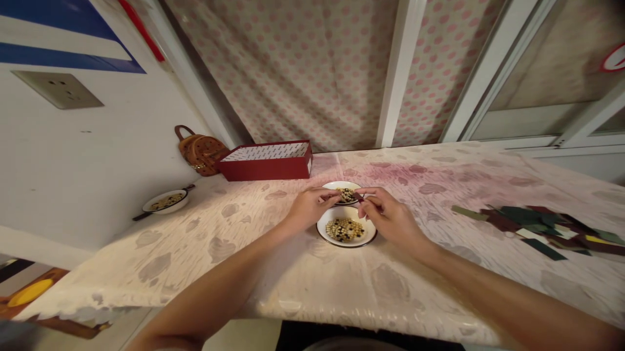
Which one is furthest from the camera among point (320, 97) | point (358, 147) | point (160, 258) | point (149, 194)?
point (358, 147)

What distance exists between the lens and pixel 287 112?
73.9 cm

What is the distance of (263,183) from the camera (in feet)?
1.811

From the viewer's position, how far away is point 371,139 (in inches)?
32.34

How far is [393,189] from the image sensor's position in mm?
426

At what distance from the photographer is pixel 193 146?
59.0 centimetres

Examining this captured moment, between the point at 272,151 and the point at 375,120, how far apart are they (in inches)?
21.05

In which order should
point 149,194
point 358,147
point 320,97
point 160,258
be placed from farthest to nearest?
point 358,147 > point 320,97 > point 149,194 > point 160,258

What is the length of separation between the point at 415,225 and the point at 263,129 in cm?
84.0

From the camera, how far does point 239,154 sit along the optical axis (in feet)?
2.232

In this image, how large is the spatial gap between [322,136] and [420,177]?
1.799 feet

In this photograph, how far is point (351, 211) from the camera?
337mm

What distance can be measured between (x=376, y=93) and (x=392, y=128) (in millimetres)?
207

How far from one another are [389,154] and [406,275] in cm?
54.5

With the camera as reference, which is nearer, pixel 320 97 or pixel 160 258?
pixel 160 258

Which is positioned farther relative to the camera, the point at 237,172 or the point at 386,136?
the point at 386,136

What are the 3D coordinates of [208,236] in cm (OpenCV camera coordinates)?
(-23.0, 19.8, 36.1)

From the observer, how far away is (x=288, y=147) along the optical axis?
2.190 feet

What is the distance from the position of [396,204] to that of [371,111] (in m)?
0.671

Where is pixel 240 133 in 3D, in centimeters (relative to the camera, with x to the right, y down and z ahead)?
(-39.7, -32.9, 93.2)

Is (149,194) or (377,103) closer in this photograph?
(149,194)

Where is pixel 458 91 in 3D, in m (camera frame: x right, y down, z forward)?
(0.601, -0.428, 0.599)

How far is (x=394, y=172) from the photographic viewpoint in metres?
0.506
